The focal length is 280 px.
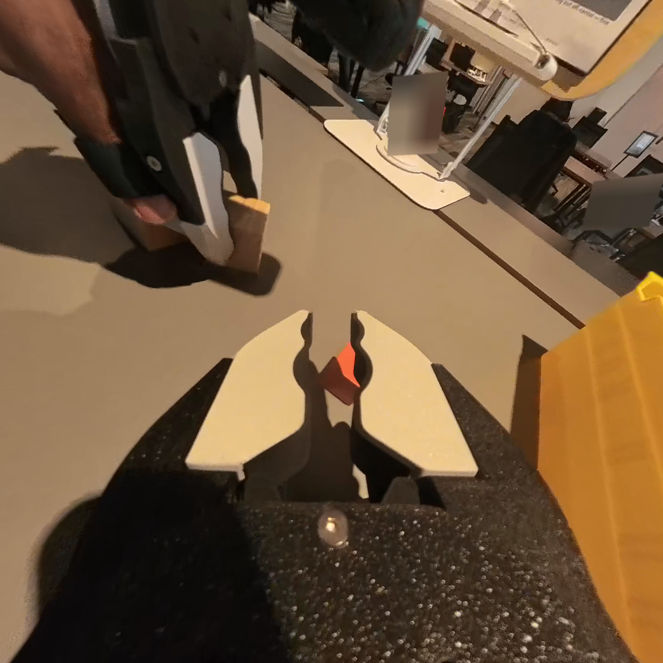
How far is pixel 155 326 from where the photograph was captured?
0.171 meters

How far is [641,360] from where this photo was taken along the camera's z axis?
0.171 m

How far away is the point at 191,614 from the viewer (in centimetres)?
3.9

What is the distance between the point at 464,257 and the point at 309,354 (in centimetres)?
25.6

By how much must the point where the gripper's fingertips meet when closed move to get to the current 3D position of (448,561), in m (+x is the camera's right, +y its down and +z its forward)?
(0.019, 0.047, -0.099)

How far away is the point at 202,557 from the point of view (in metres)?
0.045

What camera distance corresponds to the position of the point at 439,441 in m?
0.067

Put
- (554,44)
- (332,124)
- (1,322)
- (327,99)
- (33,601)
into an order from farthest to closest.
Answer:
(327,99) > (332,124) > (554,44) > (1,322) > (33,601)

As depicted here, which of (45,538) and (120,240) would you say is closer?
(45,538)

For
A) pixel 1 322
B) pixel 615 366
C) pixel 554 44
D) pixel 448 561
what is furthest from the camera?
pixel 554 44

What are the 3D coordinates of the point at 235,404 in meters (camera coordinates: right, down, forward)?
(-0.026, 0.020, 0.076)

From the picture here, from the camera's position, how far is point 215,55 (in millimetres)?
123

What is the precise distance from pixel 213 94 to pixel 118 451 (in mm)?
172

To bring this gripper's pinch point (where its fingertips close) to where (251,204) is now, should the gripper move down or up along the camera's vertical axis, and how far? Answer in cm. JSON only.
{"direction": "up", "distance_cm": 7.6}

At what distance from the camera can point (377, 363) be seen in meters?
0.091

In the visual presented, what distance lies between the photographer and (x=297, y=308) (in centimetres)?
21.4

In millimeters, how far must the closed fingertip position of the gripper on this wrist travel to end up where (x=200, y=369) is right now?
87

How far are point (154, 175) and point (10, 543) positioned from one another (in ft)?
0.518

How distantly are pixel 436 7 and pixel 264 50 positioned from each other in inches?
13.48

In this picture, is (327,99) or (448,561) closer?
(448,561)

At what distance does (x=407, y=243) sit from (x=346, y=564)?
1.040ft

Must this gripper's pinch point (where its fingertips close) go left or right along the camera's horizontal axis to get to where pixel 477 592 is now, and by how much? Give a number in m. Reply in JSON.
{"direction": "right", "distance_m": 0.022}

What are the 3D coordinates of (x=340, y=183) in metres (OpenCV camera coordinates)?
(0.011, -0.183, 0.344)

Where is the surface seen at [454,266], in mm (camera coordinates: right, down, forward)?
(143, -76, 324)

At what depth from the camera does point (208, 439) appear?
2.63 inches

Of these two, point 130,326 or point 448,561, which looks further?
point 130,326

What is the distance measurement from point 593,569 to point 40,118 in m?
0.487
